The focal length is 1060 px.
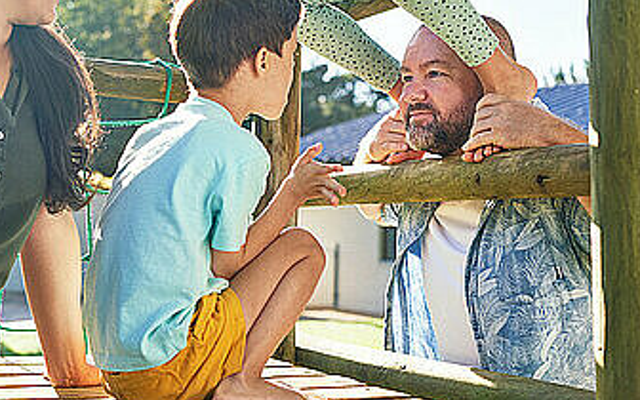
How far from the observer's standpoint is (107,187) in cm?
251

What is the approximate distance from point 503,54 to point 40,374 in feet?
4.55

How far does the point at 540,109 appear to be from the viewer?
8.04 feet

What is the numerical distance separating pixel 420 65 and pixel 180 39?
91cm

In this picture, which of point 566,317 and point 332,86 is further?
point 332,86

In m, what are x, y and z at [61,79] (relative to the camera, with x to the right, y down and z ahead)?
(-0.54, -0.25, 2.21)

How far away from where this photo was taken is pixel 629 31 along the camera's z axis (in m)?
1.69

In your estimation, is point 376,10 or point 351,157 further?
point 351,157

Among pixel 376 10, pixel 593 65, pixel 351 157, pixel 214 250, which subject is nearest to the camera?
pixel 593 65

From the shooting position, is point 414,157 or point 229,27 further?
point 414,157

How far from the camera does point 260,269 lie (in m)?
2.16

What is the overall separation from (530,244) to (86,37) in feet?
76.1

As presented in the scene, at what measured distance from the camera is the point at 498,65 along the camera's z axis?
2557 mm

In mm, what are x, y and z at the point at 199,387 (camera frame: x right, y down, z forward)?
(-236, 366, 2069)

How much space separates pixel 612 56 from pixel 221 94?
858 millimetres

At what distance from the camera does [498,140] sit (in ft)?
7.67

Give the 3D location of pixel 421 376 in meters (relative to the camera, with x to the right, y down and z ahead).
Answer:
(0.24, 0.41, 2.49)

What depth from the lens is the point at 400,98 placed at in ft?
9.80

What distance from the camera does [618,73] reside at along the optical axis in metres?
1.70

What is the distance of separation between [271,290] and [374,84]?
1.16m

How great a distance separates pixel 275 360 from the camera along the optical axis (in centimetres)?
312

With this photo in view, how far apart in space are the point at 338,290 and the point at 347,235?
41.9 inches

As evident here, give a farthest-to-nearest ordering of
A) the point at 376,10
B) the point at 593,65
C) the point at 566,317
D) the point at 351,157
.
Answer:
1. the point at 351,157
2. the point at 376,10
3. the point at 566,317
4. the point at 593,65
